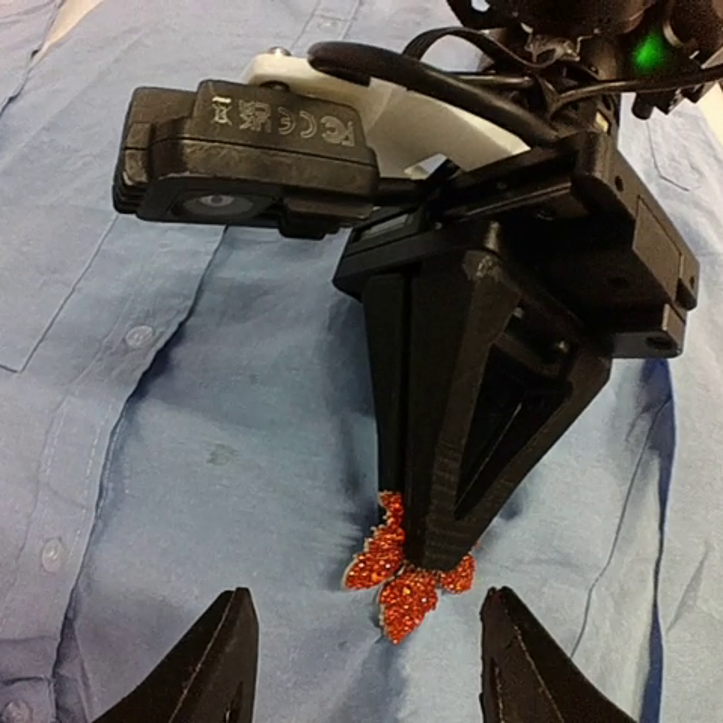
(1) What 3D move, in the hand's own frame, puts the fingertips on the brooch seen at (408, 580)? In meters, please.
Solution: 0.012m right, 0.024m down, 0.029m forward
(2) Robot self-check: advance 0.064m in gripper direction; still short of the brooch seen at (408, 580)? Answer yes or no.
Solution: no
